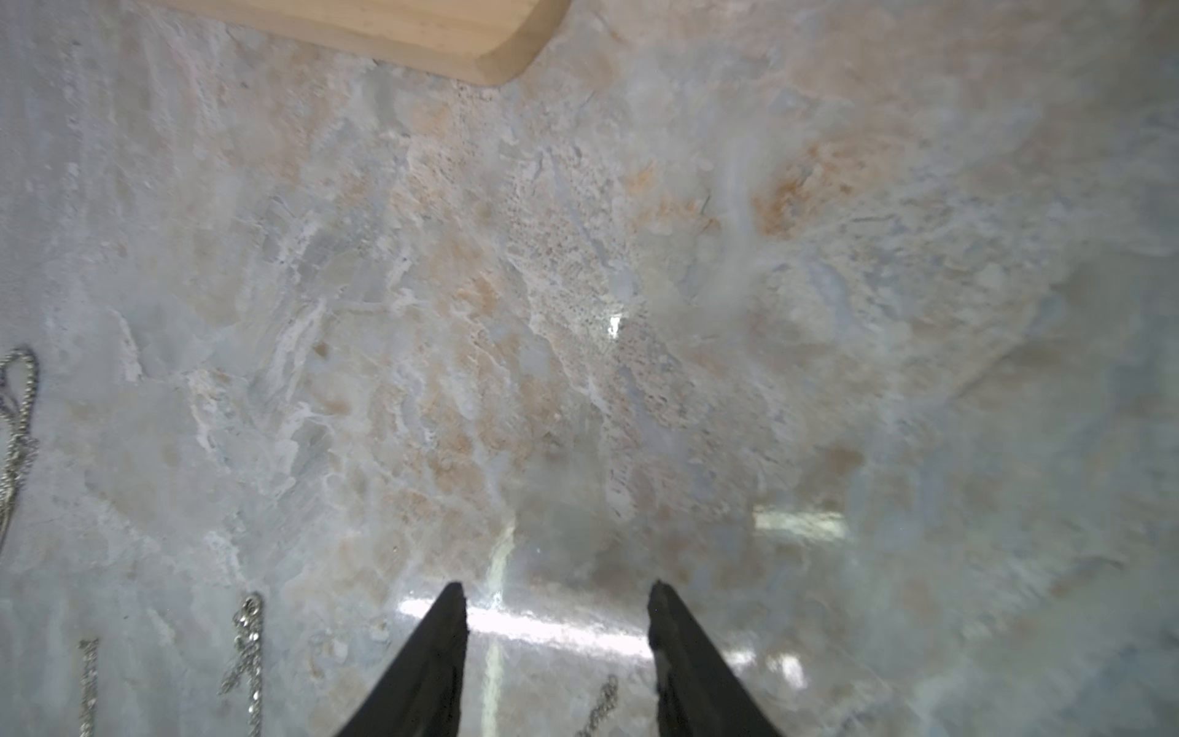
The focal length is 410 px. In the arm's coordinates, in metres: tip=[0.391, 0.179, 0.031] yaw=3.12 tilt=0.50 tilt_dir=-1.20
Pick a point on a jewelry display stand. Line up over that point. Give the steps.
Jewelry display stand: at (413, 33)
Where the gripper would land: (580, 565)
Gap right in the image ≈ -0.043 m
Gap up in the image ≈ 0.132 m
Image right, in the arm's axes = (cos(yaw), sin(yaw)) = (cos(3.12), sin(3.12)) = (-1.000, 0.022)
Image up, in the arm's axes = (-sin(yaw), cos(yaw)) = (-0.022, -1.000)
Move = gap right × image right + gap up × image up = -0.043 × (-1.000, 0.022) + 0.132 × (-0.022, -1.000) = (0.040, -0.133) m
Goal = tip + move = (0.391, 0.179) + (0.040, -0.133) = (0.431, 0.046) m
Length of the move = √(0.040² + (-0.133)²) = 0.139 m
Lined up before moving (within 0.02 m)? 0.139 ≥ 0.02, so no
